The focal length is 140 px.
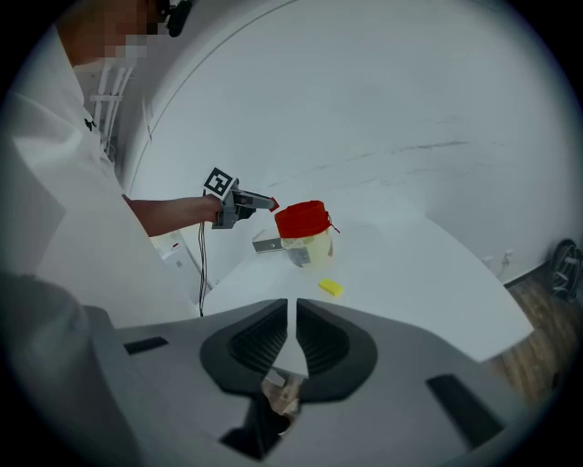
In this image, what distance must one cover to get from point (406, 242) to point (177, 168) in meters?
1.530

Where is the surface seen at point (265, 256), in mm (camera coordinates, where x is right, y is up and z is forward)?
(-118, -117, 639)

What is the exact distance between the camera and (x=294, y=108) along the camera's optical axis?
49.6 centimetres

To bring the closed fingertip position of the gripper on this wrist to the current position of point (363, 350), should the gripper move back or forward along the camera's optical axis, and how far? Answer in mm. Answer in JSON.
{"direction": "back", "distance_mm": 66}

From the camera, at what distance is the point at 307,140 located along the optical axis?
0.543 metres

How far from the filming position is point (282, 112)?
1.705ft

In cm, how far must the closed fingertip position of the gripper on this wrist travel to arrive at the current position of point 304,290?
28.5

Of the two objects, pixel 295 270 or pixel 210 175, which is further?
pixel 295 270

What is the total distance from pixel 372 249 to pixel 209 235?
111.8 centimetres

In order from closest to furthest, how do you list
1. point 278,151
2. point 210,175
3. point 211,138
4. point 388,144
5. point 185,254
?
1. point 210,175
2. point 388,144
3. point 278,151
4. point 211,138
5. point 185,254

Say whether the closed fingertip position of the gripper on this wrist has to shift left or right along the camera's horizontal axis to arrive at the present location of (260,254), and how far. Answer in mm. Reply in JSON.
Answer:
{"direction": "left", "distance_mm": 148}

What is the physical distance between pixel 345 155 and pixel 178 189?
4.262 ft

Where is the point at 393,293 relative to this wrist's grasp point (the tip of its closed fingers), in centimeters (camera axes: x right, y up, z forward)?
(23.8, -8.4, 14.4)

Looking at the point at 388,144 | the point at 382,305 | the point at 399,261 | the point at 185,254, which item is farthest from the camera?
the point at 185,254

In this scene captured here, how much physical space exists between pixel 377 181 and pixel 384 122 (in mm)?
250

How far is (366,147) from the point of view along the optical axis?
0.476 meters

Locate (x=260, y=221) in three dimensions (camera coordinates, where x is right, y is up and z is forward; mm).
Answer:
(-173, 63, 790)

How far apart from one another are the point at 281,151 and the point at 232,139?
312 mm

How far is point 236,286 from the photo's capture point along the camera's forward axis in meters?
0.475

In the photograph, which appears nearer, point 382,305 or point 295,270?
point 382,305

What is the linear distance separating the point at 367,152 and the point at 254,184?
1.876ft

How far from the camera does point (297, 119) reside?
1.690ft

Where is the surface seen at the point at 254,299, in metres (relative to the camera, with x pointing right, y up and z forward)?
(-0.109, -0.205, 0.387)

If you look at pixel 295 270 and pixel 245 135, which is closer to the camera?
pixel 295 270

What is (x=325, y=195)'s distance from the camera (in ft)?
2.034

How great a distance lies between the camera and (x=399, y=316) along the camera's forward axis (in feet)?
0.650

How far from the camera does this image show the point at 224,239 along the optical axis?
3.184ft
